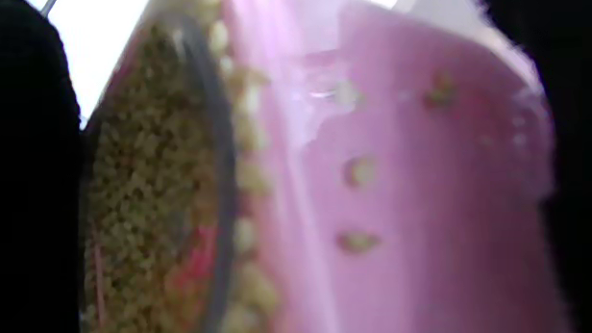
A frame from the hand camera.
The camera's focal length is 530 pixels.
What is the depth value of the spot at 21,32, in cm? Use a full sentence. The depth of the spot at 21,32 is 8.5 centimetres.
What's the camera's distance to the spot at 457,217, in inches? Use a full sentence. The depth of the spot at 457,217 is 2.6 inches.
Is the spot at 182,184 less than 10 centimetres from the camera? yes
